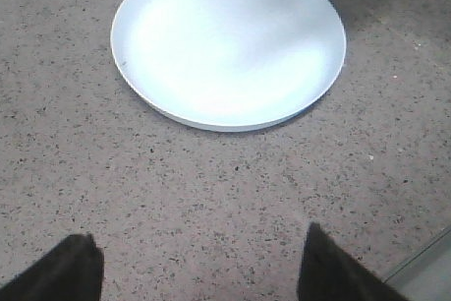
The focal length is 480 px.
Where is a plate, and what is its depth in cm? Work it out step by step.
Pixel: (230, 44)
Edges: (111, 45), (345, 45)
Size in the image = 345 - 111 = 234 px
True size ~ 18.1 cm
Distance from the camera = focal length * true size / size in the image = 480 * 18.1 / 234 = 37.1 cm
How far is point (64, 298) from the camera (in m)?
0.096
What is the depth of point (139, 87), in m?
0.357
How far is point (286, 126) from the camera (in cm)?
35.5
